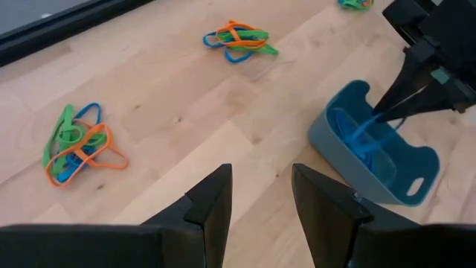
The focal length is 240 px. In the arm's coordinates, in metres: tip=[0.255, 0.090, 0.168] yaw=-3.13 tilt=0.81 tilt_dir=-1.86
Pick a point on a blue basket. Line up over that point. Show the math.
Blue basket: at (405, 163)
Going straight down, the gripper lands at: (203, 215)
Gap right in the picture ~ 0.271 m
Gap up in the picture ~ 0.072 m
Picture right, in the arm's axes = (cos(yaw), sin(yaw)) = (cos(-3.13), sin(-3.13)) = (-1.000, -0.012)
Picture up, in the arm's axes = (-sin(yaw), cos(yaw)) = (0.012, -1.000)
Move = gap right * picture right + gap up * picture up = 0.271 * (-1.000, -0.012) + 0.072 * (0.012, -1.000) = (-0.270, -0.075) m
Target = tip + move = (0.255, 0.090) + (-0.270, -0.075) = (-0.015, 0.015) m
Distance to move = sqrt((-0.270)**2 + (-0.075)**2) = 0.280 m
Lined up before the move (within 0.02 m)? 0.280 >= 0.02, so no
